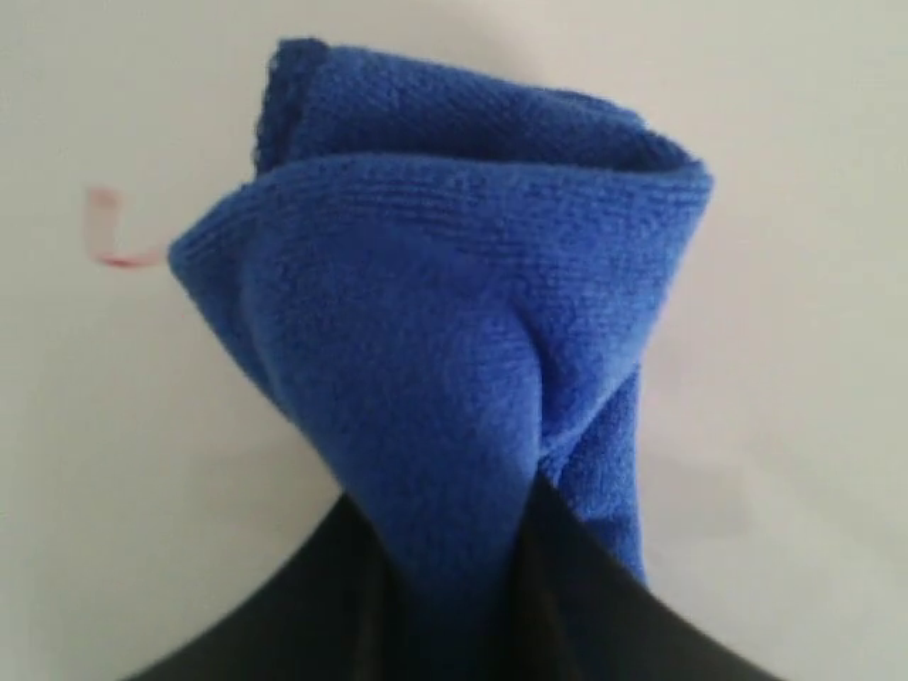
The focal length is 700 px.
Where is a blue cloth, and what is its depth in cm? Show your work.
Location: (436, 273)
Endpoints: (383, 544), (466, 73)
Size in the image = √((466 - 383)² + (544 - 73)²) = 478 px
True size ≈ 6.7 cm
Distance = focal length · true size / size in the image = 700 · 6.7 / 478 = 9.8 cm
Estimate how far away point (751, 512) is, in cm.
14.0
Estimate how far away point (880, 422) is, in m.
0.139
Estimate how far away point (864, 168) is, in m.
0.138
